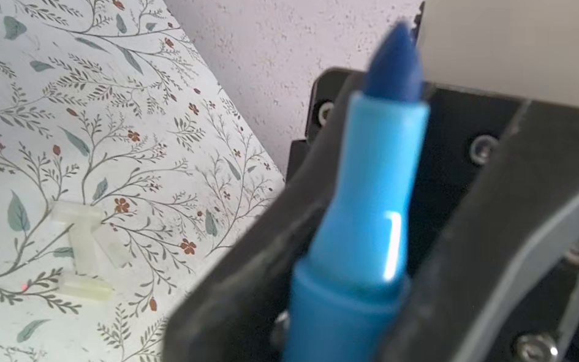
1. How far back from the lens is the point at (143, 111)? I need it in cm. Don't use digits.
Forty-six centimetres.
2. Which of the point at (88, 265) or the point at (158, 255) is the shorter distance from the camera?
The point at (88, 265).
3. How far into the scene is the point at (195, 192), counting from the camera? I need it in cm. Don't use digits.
Forty-six centimetres.
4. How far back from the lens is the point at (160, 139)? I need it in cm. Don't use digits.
Forty-six centimetres.
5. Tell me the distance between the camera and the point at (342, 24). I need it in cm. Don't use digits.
Sixty-three centimetres.
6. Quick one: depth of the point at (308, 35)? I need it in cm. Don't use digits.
Sixty-five centimetres.
